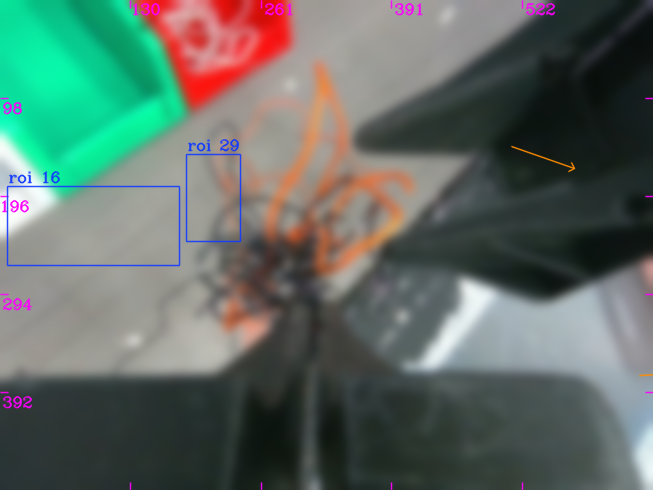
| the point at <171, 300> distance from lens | 378 mm |
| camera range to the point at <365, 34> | 481 mm |
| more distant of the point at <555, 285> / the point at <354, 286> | the point at <354, 286> |
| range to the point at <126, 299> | 362 mm |
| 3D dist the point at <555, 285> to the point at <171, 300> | 302 mm |
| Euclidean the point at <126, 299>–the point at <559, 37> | 345 mm |
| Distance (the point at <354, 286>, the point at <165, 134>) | 231 mm |
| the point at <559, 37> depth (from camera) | 156 mm |
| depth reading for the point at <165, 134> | 385 mm |
